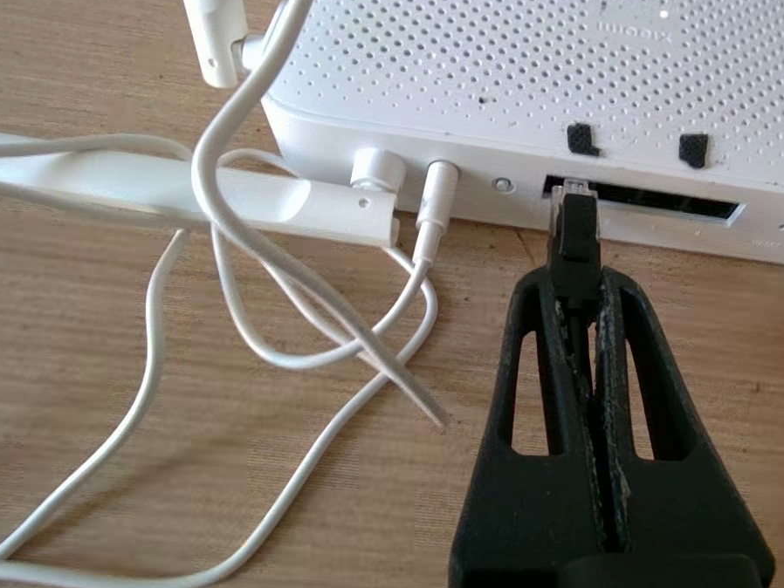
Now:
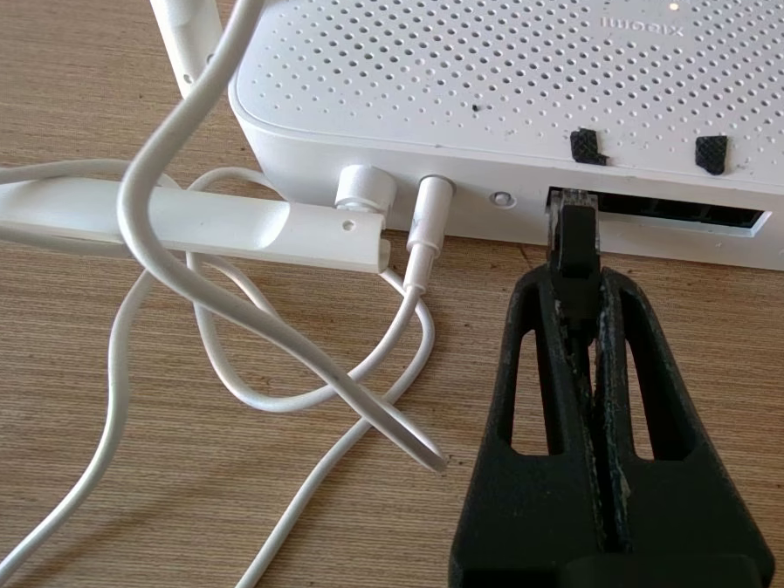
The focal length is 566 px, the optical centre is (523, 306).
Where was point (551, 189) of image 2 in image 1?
[549, 178]
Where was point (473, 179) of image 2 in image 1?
[477, 165]
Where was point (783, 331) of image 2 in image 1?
[753, 313]
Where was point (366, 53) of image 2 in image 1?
[381, 46]
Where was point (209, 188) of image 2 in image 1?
[229, 165]
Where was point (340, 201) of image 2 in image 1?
[355, 181]
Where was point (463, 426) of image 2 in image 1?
[461, 388]
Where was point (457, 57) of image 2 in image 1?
[465, 53]
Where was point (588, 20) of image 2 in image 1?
[586, 24]
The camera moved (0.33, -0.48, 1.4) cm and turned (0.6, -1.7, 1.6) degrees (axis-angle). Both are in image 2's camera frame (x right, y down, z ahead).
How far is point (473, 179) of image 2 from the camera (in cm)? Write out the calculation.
In image 1: (477, 165)
Lens distortion: small
With the camera's turn undone = (477, 165) rotated by (-0.6, 1.7, -1.6) degrees = (490, 173)
Parallax in x = 490 - 473 = 17 px
Pixels from centre = 490 - 523 = -33 px
Depth = (focal length · move right - pixels from centre · move ahead) / parallax = (566 · 0.33 - (-33) · 1.4) / 17 = (186.78 - (-46.2)) / 17 = 232.98 / 17 = 13.7 cm
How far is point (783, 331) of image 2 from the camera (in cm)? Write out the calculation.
In image 1: (753, 313)
Lens distortion: small
With the camera's turn undone = (753, 313) rotated by (-0.6, 1.7, -1.6) degrees = (773, 312)
Parallax in y = 312 - 331 = -19 px
Pixels from centre = 312 - 306 = 6 px
Depth = (focal length · move down - pixels from centre · move ahead) / parallax = (566 · (-0.48) - 6 · 1.4) / (-19) = (-271.68 - 8.4) / (-19) = -280.08 / (-19) = 14.7 cm
